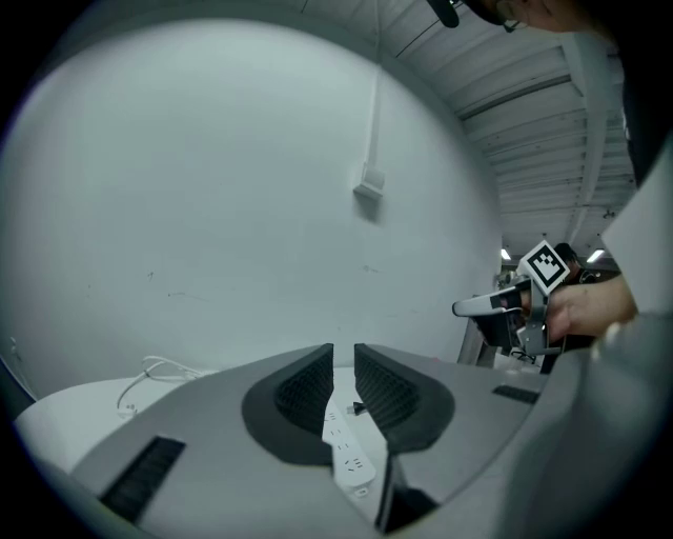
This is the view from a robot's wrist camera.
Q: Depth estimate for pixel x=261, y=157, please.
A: 32.5 centimeters
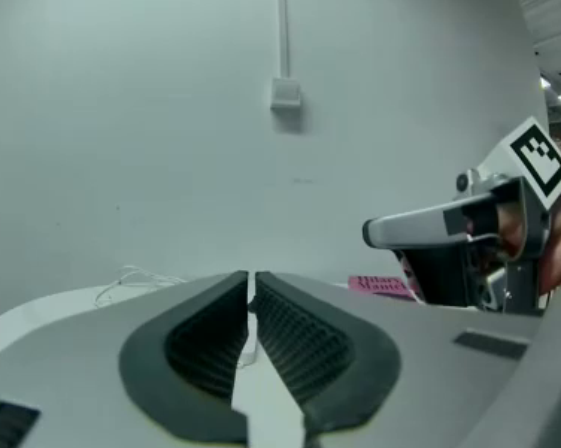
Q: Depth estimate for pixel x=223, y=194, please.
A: 64.9 centimeters
